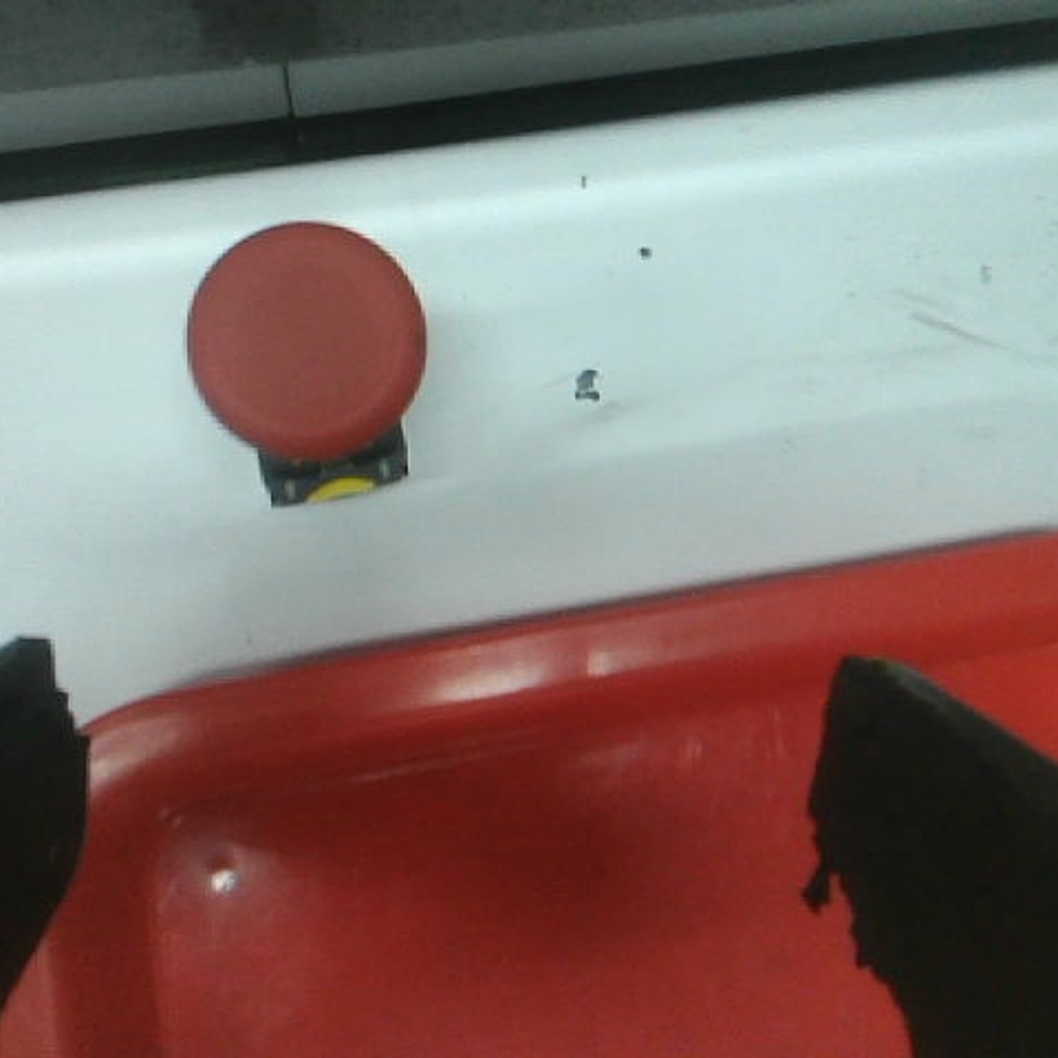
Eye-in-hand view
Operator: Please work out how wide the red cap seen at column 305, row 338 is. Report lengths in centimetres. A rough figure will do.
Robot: The width across the red cap seen at column 305, row 338 works out to 4 cm.
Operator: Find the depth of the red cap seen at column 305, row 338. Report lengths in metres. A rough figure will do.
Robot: The red cap seen at column 305, row 338 has a depth from the camera of 0.18 m.
